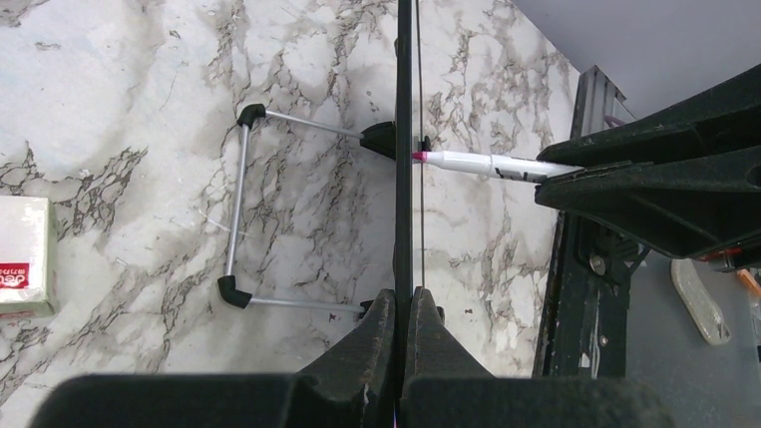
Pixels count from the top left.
If you stood behind the camera looking the way it points, which hand would be on the side of the small white box at <27, 214>: right or left?
left
To put the small white box at <27, 214> dead centre, is aiming the camera a bit more to the right the correct fix?
no
